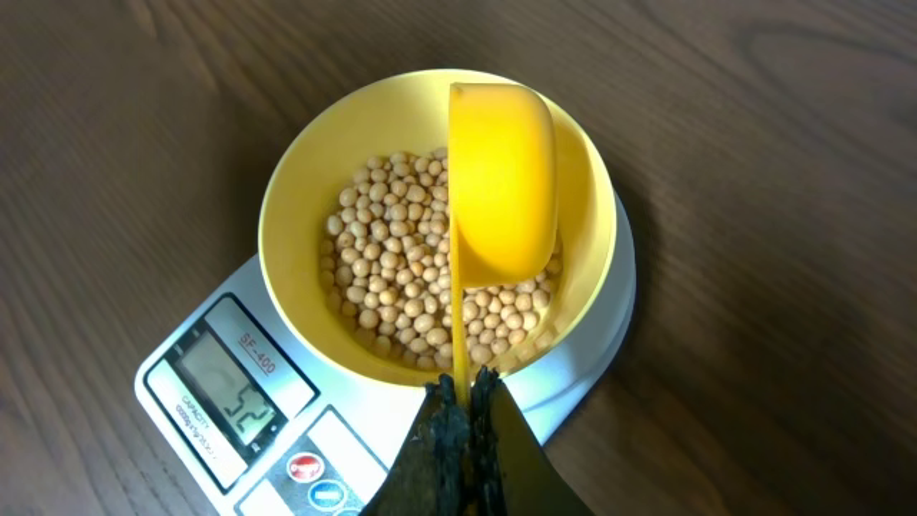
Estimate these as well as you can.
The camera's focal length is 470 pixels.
Input: Gripper pointing at the small pale yellow bowl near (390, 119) with under 0.02 m of offset from its axis?
Output: no
Input: The gripper should point straight at the scale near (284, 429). How far must it move in each in-plane direction? Answer in a sentence.
Output: Slide 0.071 m left and 0.074 m down.
Input: Follow the gripper's pointing line: does it get within 0.051 m of the display?
Output: no
Input: Given the gripper's current pointing direction, how far ahead of the fingertips is the scale? Answer in a sentence.
Output: I'd say 0.072 m.
